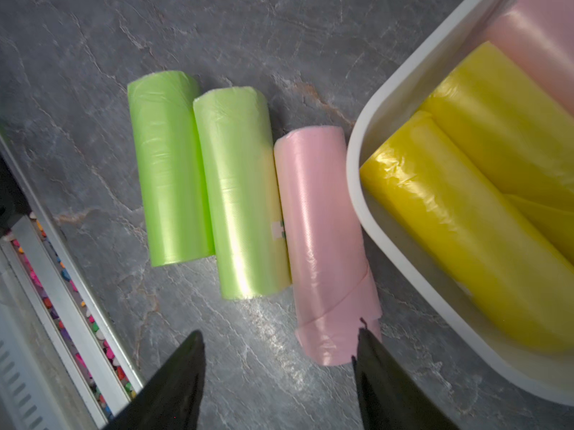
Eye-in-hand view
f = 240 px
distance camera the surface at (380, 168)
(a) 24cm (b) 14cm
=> (b) 14cm
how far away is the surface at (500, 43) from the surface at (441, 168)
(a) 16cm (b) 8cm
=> (b) 8cm
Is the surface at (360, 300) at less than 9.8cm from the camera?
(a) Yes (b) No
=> (b) No
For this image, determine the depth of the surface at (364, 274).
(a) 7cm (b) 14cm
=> (b) 14cm
